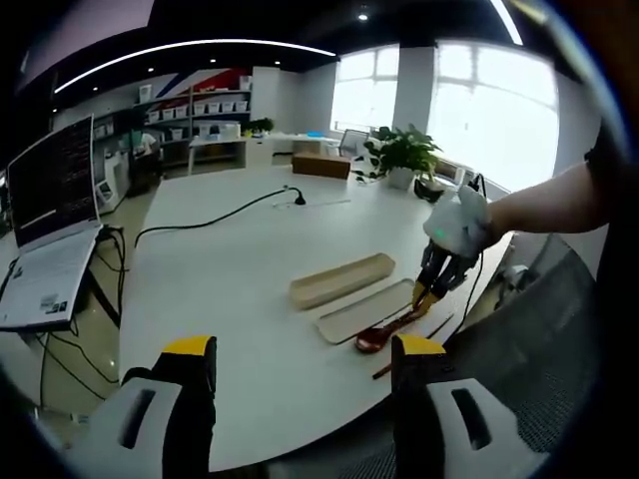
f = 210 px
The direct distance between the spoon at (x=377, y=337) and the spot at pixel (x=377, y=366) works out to 4.7 cm.
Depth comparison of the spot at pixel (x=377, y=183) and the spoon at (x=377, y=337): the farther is the spot at pixel (x=377, y=183).
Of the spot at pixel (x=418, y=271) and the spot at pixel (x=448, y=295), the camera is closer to the spot at pixel (x=448, y=295).
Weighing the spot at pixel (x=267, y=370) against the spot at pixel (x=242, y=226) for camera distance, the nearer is the spot at pixel (x=267, y=370).
